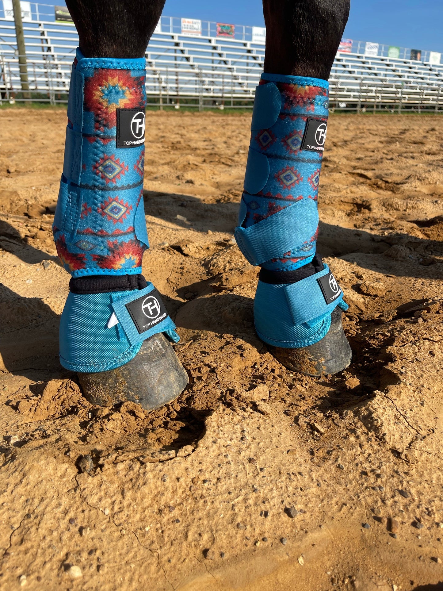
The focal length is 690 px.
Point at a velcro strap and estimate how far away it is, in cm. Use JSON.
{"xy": [279, 232], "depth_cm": 83.4}
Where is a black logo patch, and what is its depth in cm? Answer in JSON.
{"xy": [147, 311], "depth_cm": 79.0}
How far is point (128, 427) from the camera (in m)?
0.763
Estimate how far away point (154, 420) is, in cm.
77.9
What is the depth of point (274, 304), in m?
0.864
